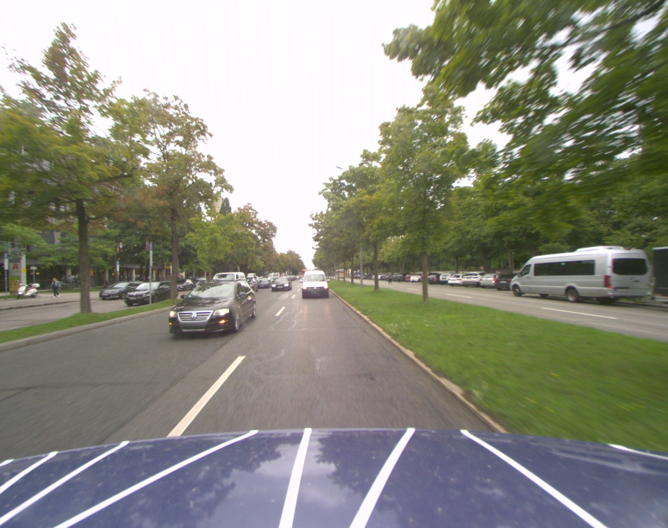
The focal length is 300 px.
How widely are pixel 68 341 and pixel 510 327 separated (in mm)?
12351

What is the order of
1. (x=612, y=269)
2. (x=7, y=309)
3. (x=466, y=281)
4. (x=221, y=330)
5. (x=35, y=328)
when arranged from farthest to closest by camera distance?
(x=466, y=281) > (x=7, y=309) > (x=612, y=269) > (x=35, y=328) > (x=221, y=330)

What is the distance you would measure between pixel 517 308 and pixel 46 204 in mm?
18697

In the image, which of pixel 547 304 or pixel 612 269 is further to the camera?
pixel 547 304

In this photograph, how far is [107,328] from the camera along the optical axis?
1002 cm

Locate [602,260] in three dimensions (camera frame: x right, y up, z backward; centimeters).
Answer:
(1243, 14, -1544)

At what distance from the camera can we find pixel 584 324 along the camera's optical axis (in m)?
9.97

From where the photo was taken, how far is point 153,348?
7.09 m

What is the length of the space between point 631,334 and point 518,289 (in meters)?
13.3

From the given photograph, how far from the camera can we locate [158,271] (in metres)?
64.9

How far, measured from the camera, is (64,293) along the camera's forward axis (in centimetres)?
2771

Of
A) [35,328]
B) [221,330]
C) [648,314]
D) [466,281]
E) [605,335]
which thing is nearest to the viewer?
[221,330]

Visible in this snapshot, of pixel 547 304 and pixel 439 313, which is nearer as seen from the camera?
pixel 439 313

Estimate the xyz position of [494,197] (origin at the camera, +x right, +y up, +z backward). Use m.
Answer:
(3.65, 1.52, -7.47)

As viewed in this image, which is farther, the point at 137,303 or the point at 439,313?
the point at 137,303

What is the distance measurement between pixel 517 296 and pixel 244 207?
30.3m

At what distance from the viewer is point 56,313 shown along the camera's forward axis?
592 inches

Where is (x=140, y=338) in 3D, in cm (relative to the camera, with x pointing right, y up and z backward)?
(-563, -216, -827)

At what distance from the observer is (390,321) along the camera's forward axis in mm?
9173

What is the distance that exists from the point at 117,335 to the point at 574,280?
67.6 feet

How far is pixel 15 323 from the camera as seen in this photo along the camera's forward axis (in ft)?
38.4

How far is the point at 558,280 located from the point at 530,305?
10.2ft

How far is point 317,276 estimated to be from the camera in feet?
71.8
